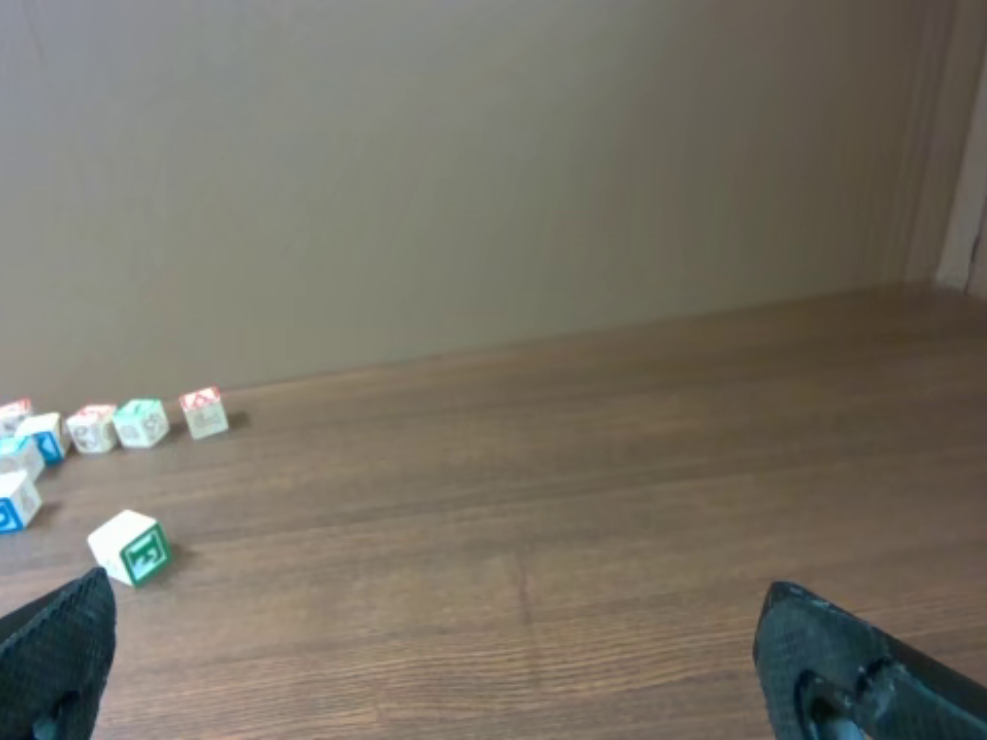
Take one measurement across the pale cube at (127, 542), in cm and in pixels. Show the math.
Physical span ~ 3.9 cm
Endpoints: (111, 521), (151, 573)
Span in pixels = sqrt((151 - 111)**2 + (573 - 521)**2) = 66 px
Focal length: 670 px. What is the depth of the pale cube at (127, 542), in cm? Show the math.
Depth = focal length * physical span / span in pixels = 670 * 3.9 / 66 = 39.6 cm
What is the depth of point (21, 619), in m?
0.077
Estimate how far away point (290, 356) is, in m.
0.623
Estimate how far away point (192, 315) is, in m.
0.596
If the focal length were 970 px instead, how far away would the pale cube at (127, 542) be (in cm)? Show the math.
Depth = focal length * physical span / span in pixels = 970 * 3.9 / 66 = 57.3 cm
